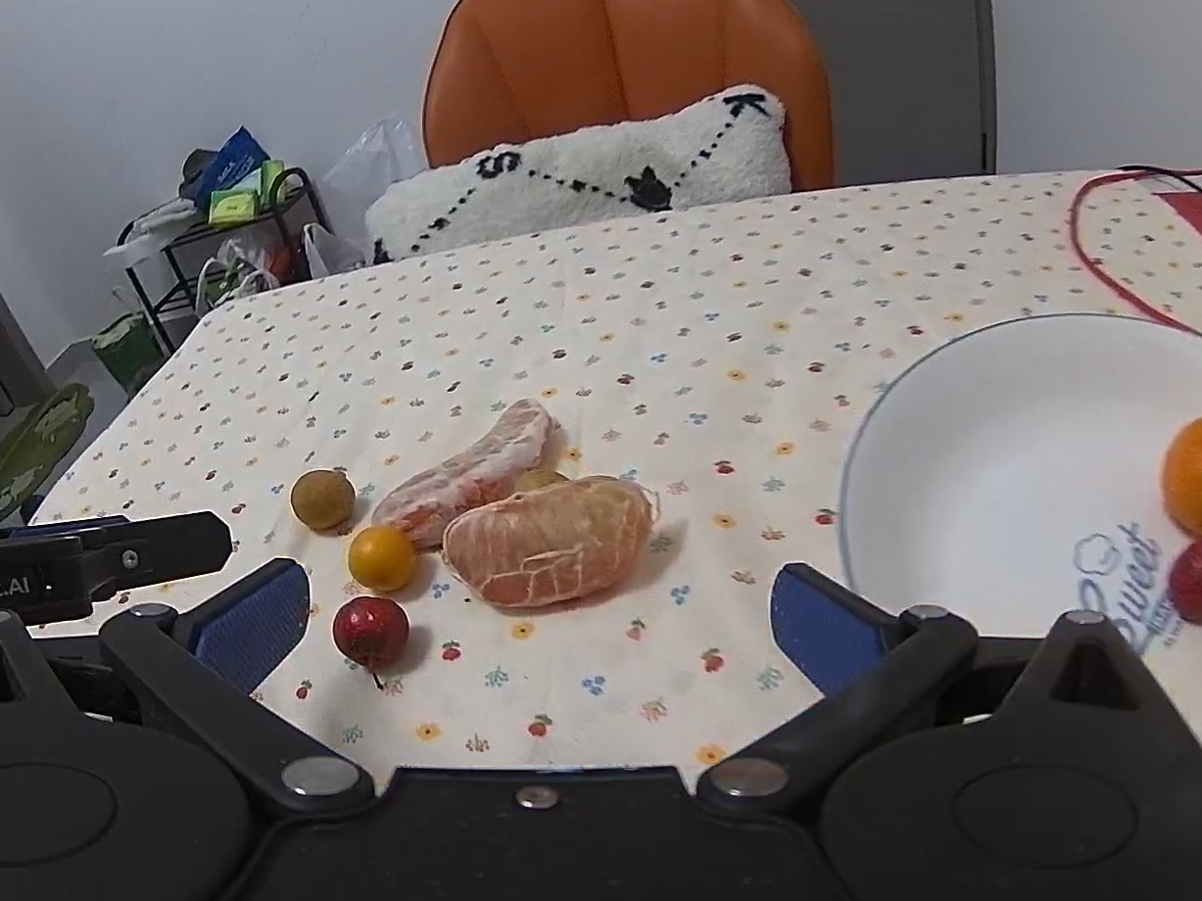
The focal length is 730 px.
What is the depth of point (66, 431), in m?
2.13
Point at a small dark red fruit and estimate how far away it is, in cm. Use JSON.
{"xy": [366, 627], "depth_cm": 22.9}
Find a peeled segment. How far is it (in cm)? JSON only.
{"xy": [556, 543], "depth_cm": 23.6}
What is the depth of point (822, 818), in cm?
4.9
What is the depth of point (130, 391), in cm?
202.7
